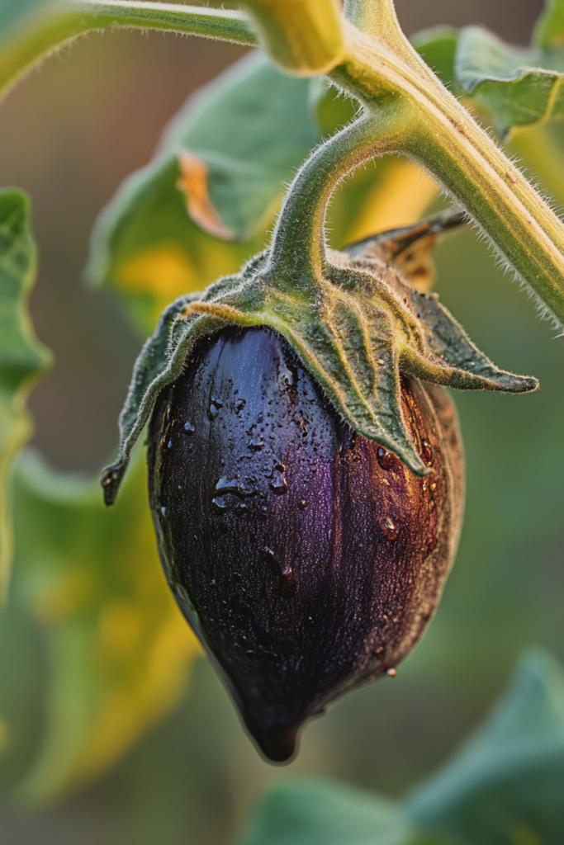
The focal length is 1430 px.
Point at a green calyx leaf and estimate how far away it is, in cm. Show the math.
Position in the image: (328, 342)
Endpoints: (142, 351), (534, 379)
Apparent span = sqrt((534 - 142)^2 + (379 - 351)^2) = 393 px
Actual span ≈ 7.4 cm
Distance from the camera = focal length * actual span / apparent span = 1430 * 7.4 / 393 = 26.9 cm
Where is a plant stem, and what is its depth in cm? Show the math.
Position in the image: (320, 186)
Endpoints: (272, 273), (390, 101)
Apparent span = sqrt((390 - 272)^2 + (273 - 101)^2) = 209 px
Actual span ≈ 3.8 cm
Distance from the camera = focal length * actual span / apparent span = 1430 * 3.8 / 209 = 26.0 cm
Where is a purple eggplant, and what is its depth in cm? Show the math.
Position in the image: (296, 526)
Endpoints: (246, 330), (338, 696)
Apparent span = sqrt((338 - 246)^2 + (696 - 330)^2) = 377 px
Actual span ≈ 7.1 cm
Distance from the camera = focal length * actual span / apparent span = 1430 * 7.1 / 377 = 26.9 cm
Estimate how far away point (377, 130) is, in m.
0.254
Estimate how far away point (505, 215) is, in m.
0.259
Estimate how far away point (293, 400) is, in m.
0.266
